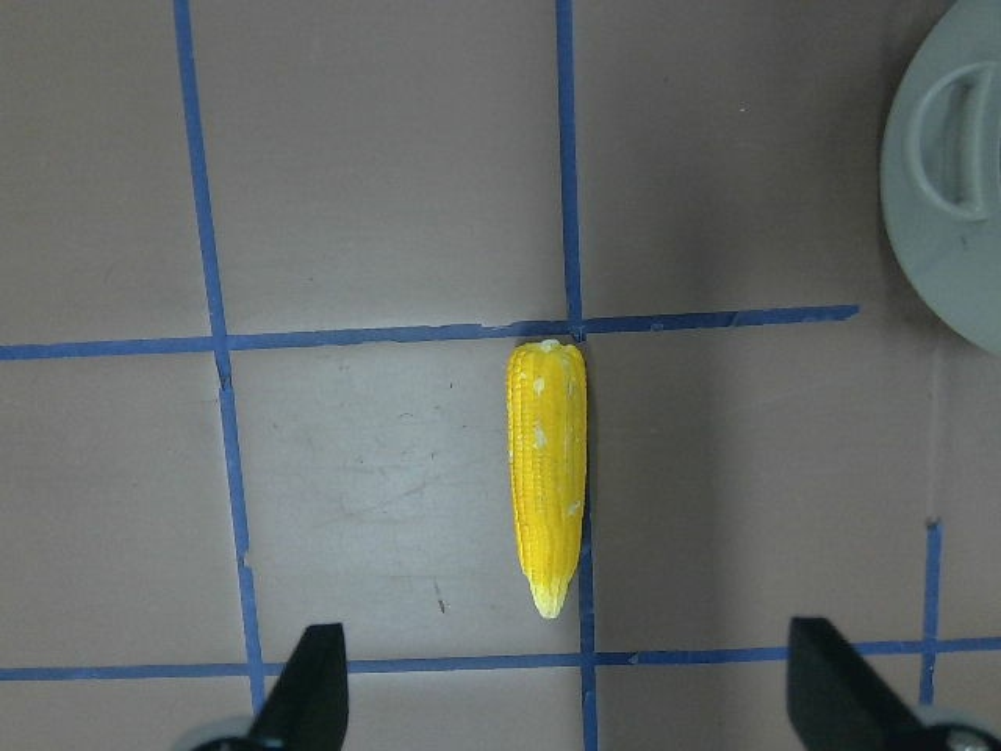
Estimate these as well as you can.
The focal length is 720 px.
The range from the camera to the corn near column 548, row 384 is 43.2 cm.
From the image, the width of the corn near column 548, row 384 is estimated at 4.5 cm.
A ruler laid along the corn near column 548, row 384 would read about 17.9 cm.
